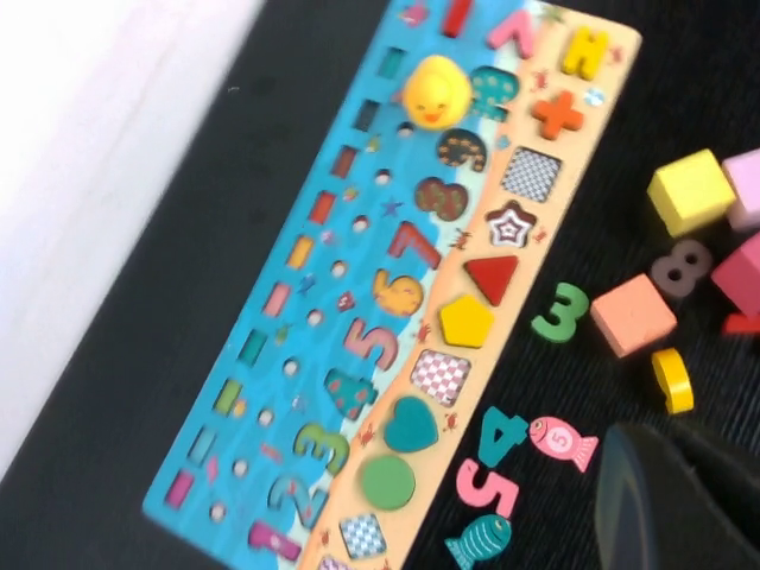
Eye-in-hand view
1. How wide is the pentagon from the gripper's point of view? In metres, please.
0.034 meters
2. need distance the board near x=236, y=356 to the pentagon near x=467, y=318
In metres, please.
0.166 meters
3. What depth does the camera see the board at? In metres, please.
0.515 meters
